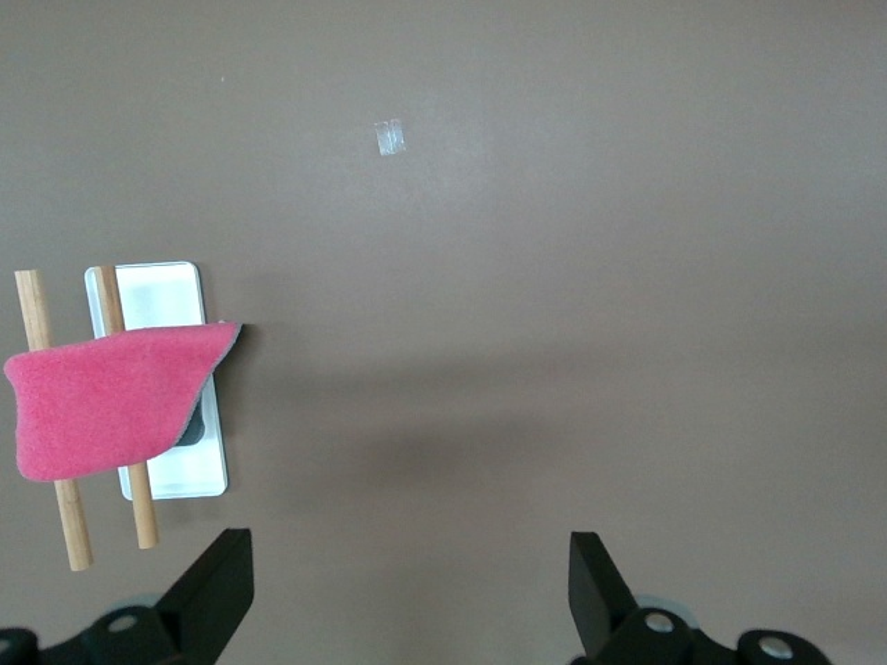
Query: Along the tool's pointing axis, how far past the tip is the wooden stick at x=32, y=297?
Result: 9.2 inches
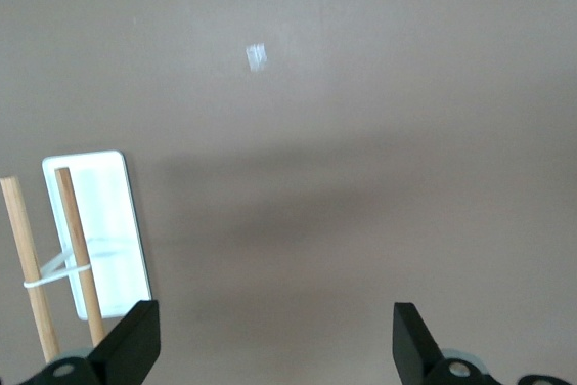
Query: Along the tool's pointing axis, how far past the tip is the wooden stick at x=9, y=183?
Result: 9.5 inches
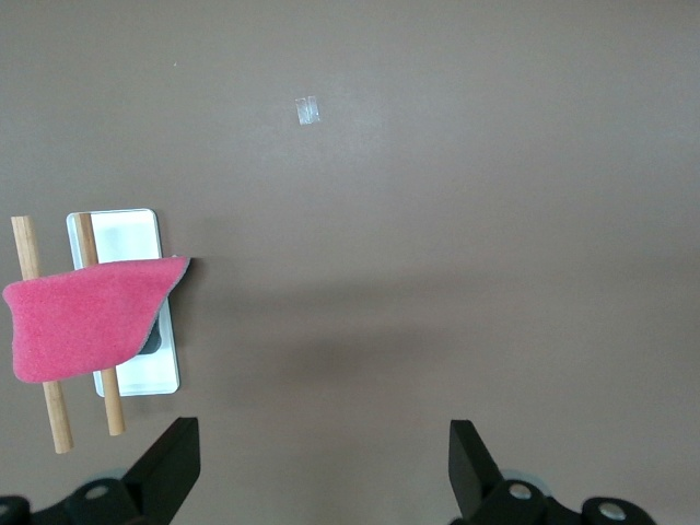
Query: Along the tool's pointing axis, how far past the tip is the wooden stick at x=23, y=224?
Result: 9.1 inches
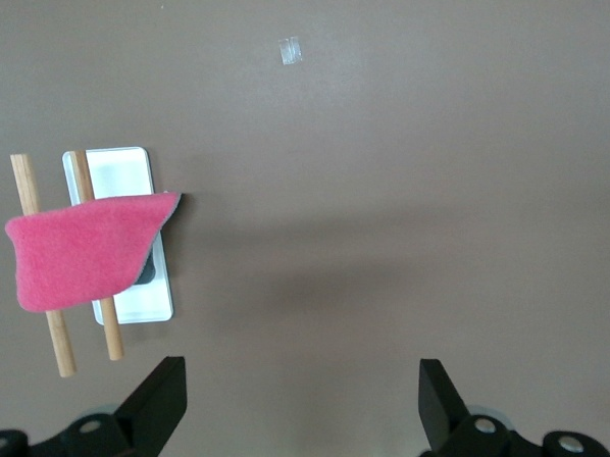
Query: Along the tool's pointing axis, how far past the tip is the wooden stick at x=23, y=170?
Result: 8.9 inches
